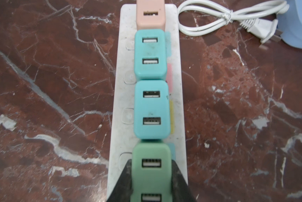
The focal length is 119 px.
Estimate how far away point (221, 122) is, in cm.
15.6
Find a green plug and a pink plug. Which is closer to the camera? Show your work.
Green plug: at (151, 175), depth ≈ 7.3 cm
Pink plug: at (150, 9), depth ≈ 10.4 cm
Comparison: 7.3 < 10.4
Answer: green plug
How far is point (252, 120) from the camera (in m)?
0.156
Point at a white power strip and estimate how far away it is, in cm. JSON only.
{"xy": [119, 101], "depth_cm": 13.1}
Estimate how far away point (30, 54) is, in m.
0.182
